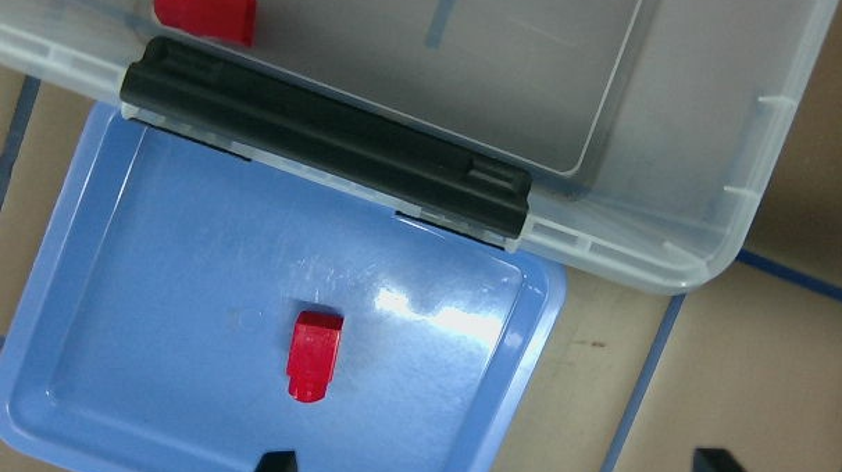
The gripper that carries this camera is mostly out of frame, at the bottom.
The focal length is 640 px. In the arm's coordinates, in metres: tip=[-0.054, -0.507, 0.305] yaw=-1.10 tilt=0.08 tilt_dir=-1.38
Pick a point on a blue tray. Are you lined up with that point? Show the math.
Blue tray: at (167, 308)
Going straight down, the gripper lands at: (431, 252)
Gap right in the picture ≈ -0.184 m
Gap up in the picture ≈ -0.034 m
Picture right, in the arm's axes = (cos(yaw), sin(yaw)) = (cos(-1.10), sin(-1.10)) = (0.454, -0.891)
Picture up, in the arm's axes = (-sin(yaw), cos(yaw)) = (0.891, 0.454)
Move = gap right × picture right + gap up × picture up = -0.184 × (0.454, -0.891) + (-0.034) × (0.891, 0.454) = (-0.114, 0.149) m
Target = tip + move = (-0.054, -0.507) + (-0.114, 0.149) = (-0.168, -0.358) m
Distance to move = √((-0.114)² + 0.149²) = 0.188 m
Lined up (within 0.02 m)? 0.188 ≥ 0.02, so no
